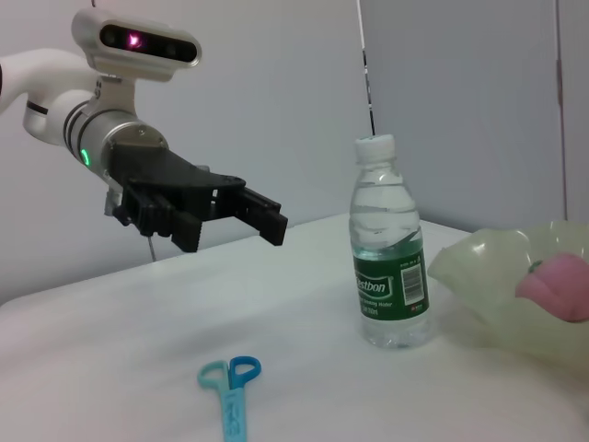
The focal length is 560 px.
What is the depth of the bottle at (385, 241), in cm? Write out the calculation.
True size: about 17.8 cm
Endpoints: (373, 136), (399, 347)
Size in the image = sqrt((399 - 373)^2 + (347 - 136)^2) = 213 px
Depth = focal length * true size / size in the image = 560 * 17.8 / 213 = 46.8 cm
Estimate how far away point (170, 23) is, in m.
0.821
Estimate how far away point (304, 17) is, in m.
0.886
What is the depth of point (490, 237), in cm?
55.2
